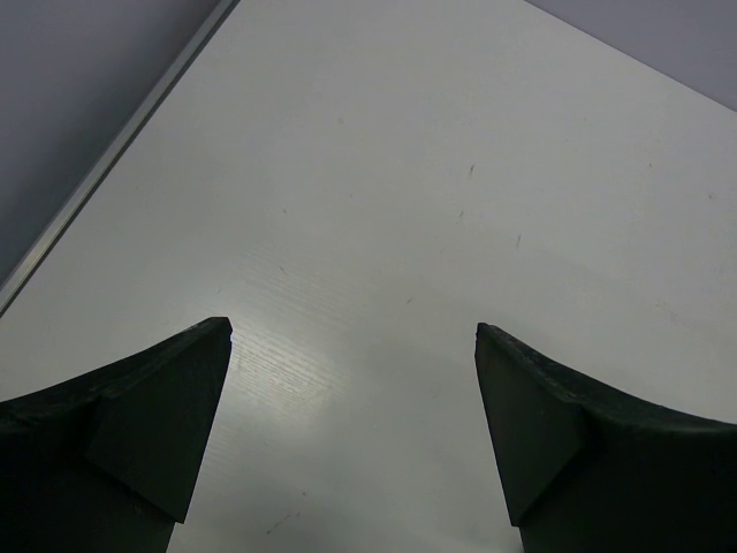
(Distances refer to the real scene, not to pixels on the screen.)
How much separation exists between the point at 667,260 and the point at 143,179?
53.1 centimetres

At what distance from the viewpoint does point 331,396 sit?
374 mm

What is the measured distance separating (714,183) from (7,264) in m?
0.74

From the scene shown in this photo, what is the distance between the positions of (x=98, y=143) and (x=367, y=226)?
0.27 metres

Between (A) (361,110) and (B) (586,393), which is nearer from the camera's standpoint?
(B) (586,393)

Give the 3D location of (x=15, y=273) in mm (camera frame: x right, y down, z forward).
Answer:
(-287, -6, 364)

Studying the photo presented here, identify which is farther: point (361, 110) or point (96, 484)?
point (361, 110)

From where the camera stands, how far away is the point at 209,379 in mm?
131

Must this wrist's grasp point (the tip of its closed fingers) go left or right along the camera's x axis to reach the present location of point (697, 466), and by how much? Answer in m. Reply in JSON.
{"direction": "right", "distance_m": 0.042}

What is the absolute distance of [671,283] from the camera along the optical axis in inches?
18.61

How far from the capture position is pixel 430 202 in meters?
0.45

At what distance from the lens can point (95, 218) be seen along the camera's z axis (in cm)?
38.0

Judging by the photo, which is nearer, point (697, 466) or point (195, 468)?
point (697, 466)

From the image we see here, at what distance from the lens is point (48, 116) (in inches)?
14.60

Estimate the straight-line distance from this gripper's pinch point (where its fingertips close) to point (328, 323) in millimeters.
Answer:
245

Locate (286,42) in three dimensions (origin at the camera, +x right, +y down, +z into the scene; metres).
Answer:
(-0.086, -0.249, 0.468)

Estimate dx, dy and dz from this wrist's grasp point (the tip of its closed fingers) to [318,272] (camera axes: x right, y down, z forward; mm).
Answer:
(-38, -24, 254)

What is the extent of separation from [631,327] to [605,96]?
28.0 cm

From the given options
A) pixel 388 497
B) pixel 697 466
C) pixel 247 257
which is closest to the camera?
pixel 697 466

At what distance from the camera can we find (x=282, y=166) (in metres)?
0.43

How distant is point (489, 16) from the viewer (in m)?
0.53

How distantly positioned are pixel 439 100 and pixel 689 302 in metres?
0.34

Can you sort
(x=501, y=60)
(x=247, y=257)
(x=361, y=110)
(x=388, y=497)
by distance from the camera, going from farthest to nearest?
(x=501, y=60), (x=361, y=110), (x=247, y=257), (x=388, y=497)

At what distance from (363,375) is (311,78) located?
301 millimetres

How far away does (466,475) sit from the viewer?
37.7 centimetres

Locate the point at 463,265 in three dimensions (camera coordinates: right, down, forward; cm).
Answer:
(9.1, -1.5, 43.2)

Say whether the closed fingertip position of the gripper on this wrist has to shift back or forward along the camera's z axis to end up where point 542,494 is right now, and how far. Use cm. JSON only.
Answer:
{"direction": "back", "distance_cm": 5.9}
